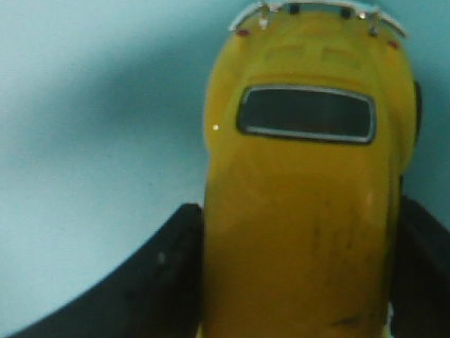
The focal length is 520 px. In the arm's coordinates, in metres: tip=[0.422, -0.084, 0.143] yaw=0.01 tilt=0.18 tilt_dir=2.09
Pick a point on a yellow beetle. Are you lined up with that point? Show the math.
Yellow beetle: pixel (313, 103)
Spot straight below the gripper: (295, 267)
Gap right in the image ≈ 0.002 m
Gap up in the image ≈ 0.039 m
Image right, in the arm's axes = (cos(yaw), sin(yaw)) = (cos(0.01), sin(0.01)) = (1.000, 0.010)
Image up, in the arm's axes = (-sin(yaw), cos(yaw)) = (-0.010, 1.000)
Move = gap right · image right + gap up · image up = 0.002 · (1.000, 0.010) + 0.039 · (-0.010, 1.000) = (0.002, 0.039) m
New position = tip + move = (0.422, -0.084) + (0.002, 0.039) = (0.424, -0.045) m
Distance to move = √(0.002² + 0.039²) = 0.039 m
Lined up (within 0.02 m)? 0.039 ≥ 0.02, so no
